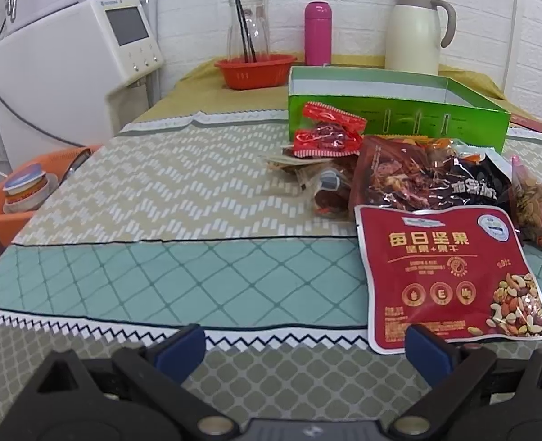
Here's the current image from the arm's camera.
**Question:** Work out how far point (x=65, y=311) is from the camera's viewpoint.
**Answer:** 8.1 in

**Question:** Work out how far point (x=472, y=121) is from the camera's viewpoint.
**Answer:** 13.3 in

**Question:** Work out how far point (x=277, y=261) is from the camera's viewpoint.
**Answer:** 9.3 in

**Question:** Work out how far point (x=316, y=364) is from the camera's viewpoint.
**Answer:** 6.5 in

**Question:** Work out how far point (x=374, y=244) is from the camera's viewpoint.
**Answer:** 8.4 in

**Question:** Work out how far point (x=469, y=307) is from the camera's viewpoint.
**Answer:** 6.9 in

